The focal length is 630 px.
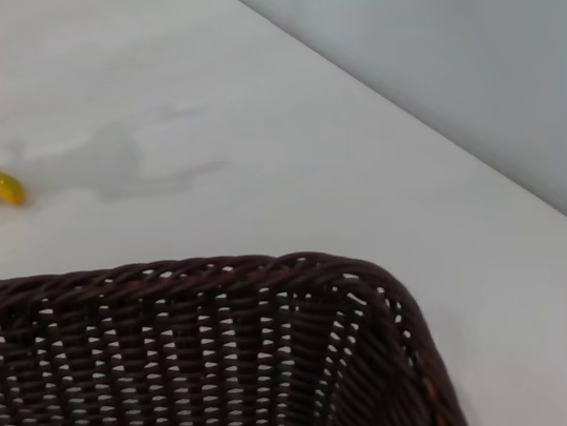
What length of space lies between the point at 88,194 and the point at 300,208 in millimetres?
159

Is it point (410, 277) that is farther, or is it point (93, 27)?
point (93, 27)

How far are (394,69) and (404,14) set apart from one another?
0.053m

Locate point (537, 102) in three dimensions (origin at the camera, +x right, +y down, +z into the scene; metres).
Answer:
(0.166, -0.072, 0.422)

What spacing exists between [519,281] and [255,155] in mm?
212

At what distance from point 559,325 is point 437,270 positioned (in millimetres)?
74

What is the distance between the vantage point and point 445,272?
0.396 m

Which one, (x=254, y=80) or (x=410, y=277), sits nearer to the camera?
(x=410, y=277)

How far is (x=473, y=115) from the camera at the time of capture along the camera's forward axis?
47.8cm

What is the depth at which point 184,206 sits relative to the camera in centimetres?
45.5

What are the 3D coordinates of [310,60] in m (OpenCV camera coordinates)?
(0.025, -0.143, 0.597)

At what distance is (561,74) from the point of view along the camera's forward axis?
1.302 feet

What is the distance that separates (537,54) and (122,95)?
0.343 m

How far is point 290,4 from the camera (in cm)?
63.1

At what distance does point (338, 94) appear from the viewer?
0.546 metres

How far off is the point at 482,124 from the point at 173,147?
23.7cm

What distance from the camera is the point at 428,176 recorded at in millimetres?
463

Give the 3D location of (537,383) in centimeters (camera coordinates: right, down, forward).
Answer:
(13.2, 8.9, 33.7)

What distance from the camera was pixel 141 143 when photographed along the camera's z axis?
51.3 cm

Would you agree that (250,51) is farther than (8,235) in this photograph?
Yes

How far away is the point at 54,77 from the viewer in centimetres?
59.5
